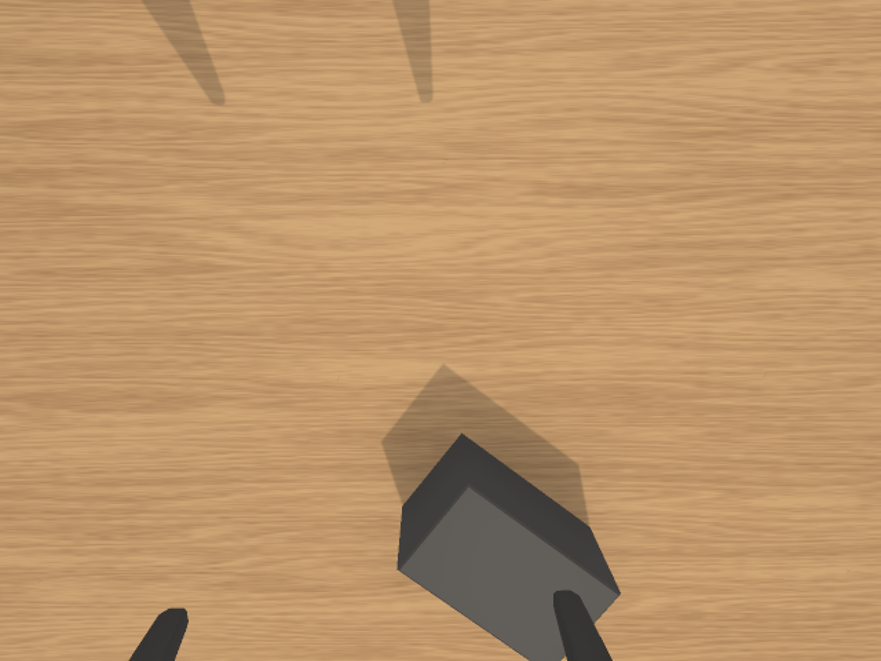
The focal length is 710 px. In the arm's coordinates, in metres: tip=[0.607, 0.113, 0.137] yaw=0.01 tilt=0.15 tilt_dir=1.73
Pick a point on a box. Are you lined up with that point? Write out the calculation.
Box: pixel (500, 551)
Going straight down, the gripper lands at: (404, 370)
Error right in the image ≈ 0.032 m
Error up in the image ≈ -0.052 m
Image right, in the arm's axes = (cos(yaw), sin(yaw)) = (cos(0.01), sin(0.01)) = (1.000, 0.010)
Image up, in the arm's axes = (-sin(yaw), cos(yaw)) = (-0.010, 1.000)
Move = error right × image right + error up × image up = 0.032 × (1.000, 0.010) + (-0.052) × (-0.010, 1.000) = (0.033, -0.052) m
Goal = tip + move = (0.607, 0.113) + (0.033, -0.052) = (0.640, 0.061) m
Distance to move = √(0.033² + (-0.052)²) = 0.062 m
Lined up (within 0.02 m)? 0.062 ≥ 0.02, so no
